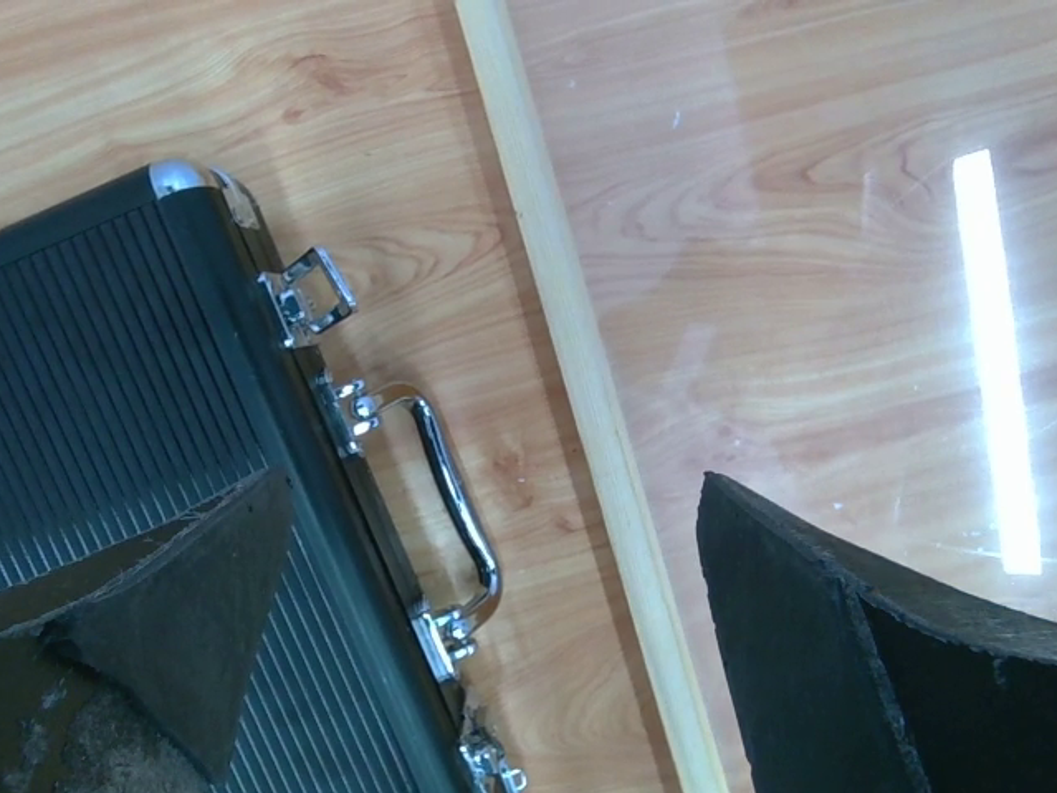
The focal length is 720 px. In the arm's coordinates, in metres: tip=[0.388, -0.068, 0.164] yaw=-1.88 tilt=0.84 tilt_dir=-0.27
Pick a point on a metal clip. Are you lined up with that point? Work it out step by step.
Metal clip: at (301, 323)
Spot straight below the gripper: (505, 426)
Error right in the image ~ -0.073 m
Error up in the image ~ 0.040 m
Image right, in the arm's axes = (cos(yaw), sin(yaw)) = (cos(-1.88), sin(-1.88)) = (-0.304, -0.953)
Image up, in the arm's axes = (-sin(yaw), cos(yaw)) = (0.953, -0.304)
Move = error right * image right + error up * image up = -0.073 * (-0.304, -0.953) + 0.040 * (0.953, -0.304) = (0.060, 0.057) m
Goal = tip + move = (0.388, -0.068) + (0.060, 0.057) = (0.448, -0.011) m
Length of the move = sqrt(0.060**2 + 0.057**2) = 0.083 m
Lined up (within 0.02 m)? 0.083 >= 0.02, so no
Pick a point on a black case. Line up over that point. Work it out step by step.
Black case: at (58, 381)
Spot straight below the gripper: (505, 426)
Error right in the image ~ -0.146 m
Error up in the image ~ 0.019 m
Image right, in the arm's axes = (cos(yaw), sin(yaw)) = (cos(-1.88), sin(-1.88)) = (-0.304, -0.953)
Image up, in the arm's axes = (-sin(yaw), cos(yaw)) = (0.953, -0.304)
Move = error right * image right + error up * image up = -0.146 * (-0.304, -0.953) + 0.019 * (0.953, -0.304) = (0.062, 0.133) m
Goal = tip + move = (0.388, -0.068) + (0.062, 0.133) = (0.450, 0.065) m
Length of the move = sqrt(0.062**2 + 0.133**2) = 0.147 m
Lined up already (within 0.02 m)? 0.147 >= 0.02, so no
